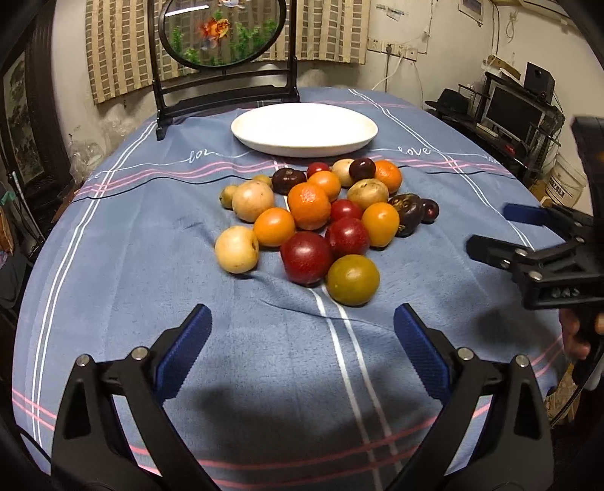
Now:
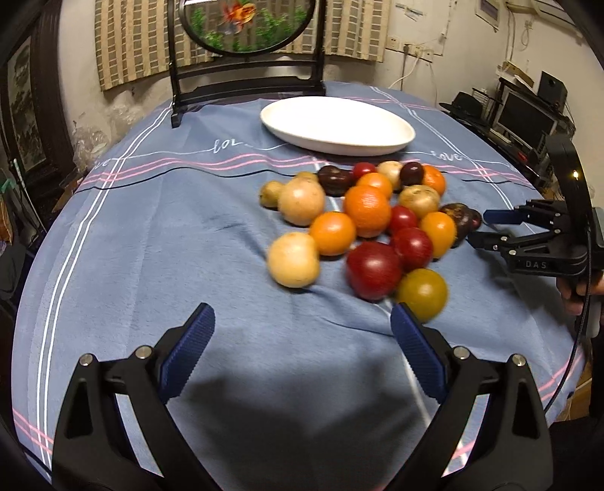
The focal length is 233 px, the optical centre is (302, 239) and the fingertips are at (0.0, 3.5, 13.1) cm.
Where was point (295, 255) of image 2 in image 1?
[233, 245]
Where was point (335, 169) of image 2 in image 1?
[290, 170]
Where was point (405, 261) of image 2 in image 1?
[337, 248]
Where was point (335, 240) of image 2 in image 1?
[274, 232]
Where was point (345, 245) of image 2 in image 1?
[283, 237]
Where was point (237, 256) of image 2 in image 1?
[197, 249]
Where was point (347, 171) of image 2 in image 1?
[301, 172]
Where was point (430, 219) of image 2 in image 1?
[372, 209]
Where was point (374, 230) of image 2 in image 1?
[315, 222]
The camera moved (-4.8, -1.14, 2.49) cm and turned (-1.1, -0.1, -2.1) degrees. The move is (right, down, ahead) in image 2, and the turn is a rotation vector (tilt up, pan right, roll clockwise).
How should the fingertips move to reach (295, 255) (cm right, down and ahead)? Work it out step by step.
In image 1: (233, 245)
Lens distortion: small
Without the rotation = (233, 245) rotated by (1.1, 0.1, 2.1) degrees = (233, 238)
Parallax in x = 233 − 295 = -62 px
Pixels from centre = 233 − 302 = -69 px
Depth = (focal length × move right − pixels from centre × move ahead) ÷ parallax = (233 × (-4.8) − (-69) × 2.49) ÷ (-62) = (-1118.4 − (-171.81)) ÷ (-62) = -946.59 ÷ (-62) = 15.3 cm
Right of the camera = (x − centre x) × depth ÷ focal length = (295 − 302) × 15.3 ÷ 233 = -0.5 cm
Down from the camera = (y − centre y) × depth ÷ focal length = (255 − 239) × 15.3 ÷ 233 = 1.1 cm
From the fingertips = (right, down, depth) − fingertips = (-0.5, 1.1, 15.3) − (0.0, 3.5, 13.1) = (-0.5, -2.4, 2.2) cm
Between the fingers? no
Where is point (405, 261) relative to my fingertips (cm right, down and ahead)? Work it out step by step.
In image 1: (337, 248)
Lens distortion: too large to triangulate
Depth ≈ 15.9 cm
Right of the camera ≈ 7.6 cm
Down from the camera ≈ 1.6 cm
From the fingertips = (right, down, depth) − fingertips = (7.6, 1.6, 15.9) − (0.0, 3.5, 13.1) = (7.6, -1.9, 2.8) cm
Between the fingers? no
